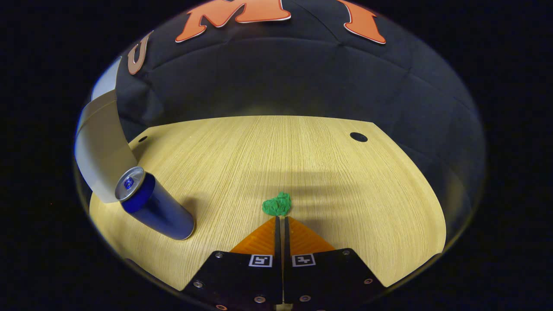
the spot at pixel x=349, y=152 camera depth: 286 mm.
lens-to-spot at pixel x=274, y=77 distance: 343 mm.
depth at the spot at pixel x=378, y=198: 181 mm.
